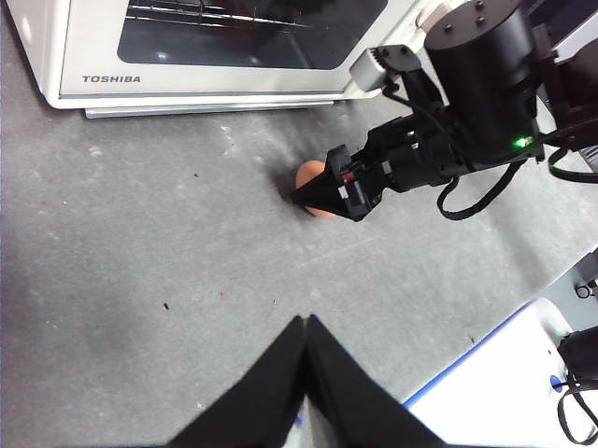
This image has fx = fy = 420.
### 20 cm forward along the gripper axis — would that still leave it short of the egg at <312, 168>?
yes

### How far is the egg at <312, 168> displaced sideways from the gripper fingers in cm?
right by 0.5

